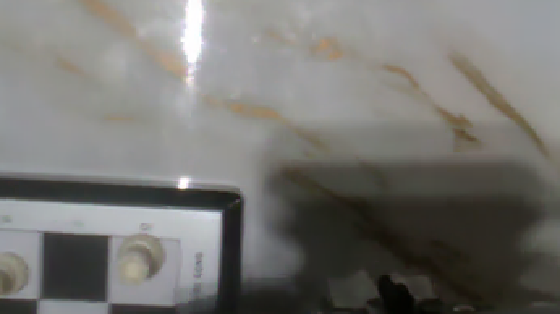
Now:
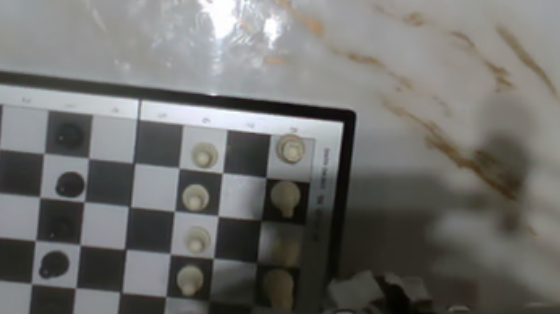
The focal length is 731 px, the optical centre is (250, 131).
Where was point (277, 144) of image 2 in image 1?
[120, 251]
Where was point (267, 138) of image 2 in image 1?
[105, 241]
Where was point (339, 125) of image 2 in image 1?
[215, 216]
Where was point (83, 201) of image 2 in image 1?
out of view
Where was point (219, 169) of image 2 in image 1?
[32, 293]
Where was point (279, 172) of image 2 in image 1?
[127, 293]
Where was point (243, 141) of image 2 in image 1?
[67, 249]
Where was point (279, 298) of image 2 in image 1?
out of view
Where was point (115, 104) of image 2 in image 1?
out of view
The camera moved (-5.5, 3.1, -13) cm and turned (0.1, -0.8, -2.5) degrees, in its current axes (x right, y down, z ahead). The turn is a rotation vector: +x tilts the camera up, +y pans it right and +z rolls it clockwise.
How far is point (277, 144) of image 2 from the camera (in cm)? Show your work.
Match in image 1: (120, 251)
Lens distortion: small
Without the rotation = (120, 251) rotated by (-0.1, 0.8, 2.5) degrees = (125, 246)
Parallax in x = 125 - 277 = -152 px
Pixels from centre = 125 - 250 = -125 px
Depth = (focal length * move right - pixels from centre * move ahead) / parallax = (731 * (-5.5) - (-125) * (-13)) / (-152) = (-4020.5 - 1625) / (-152) = -5645.5 / (-152) = 37.1 cm
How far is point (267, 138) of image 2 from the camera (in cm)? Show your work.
Match in image 1: (105, 241)
Lens distortion: small
Without the rotation = (105, 241) rotated by (-0.1, 0.8, 2.5) degrees = (111, 236)
Parallax in x = 111 - 267 = -156 px
Pixels from centre = 111 - 250 = -139 px
Depth = (focal length * move right - pixels from centre * move ahead) / parallax = (731 * (-5.5) - (-139) * (-13)) / (-156) = (-4020.5 - 1807) / (-156) = -5827.5 / (-156) = 37.4 cm
